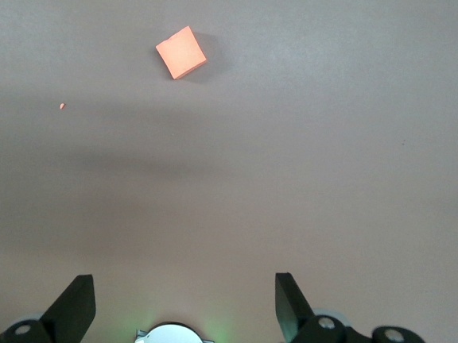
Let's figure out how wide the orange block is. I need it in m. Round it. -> 0.06 m.
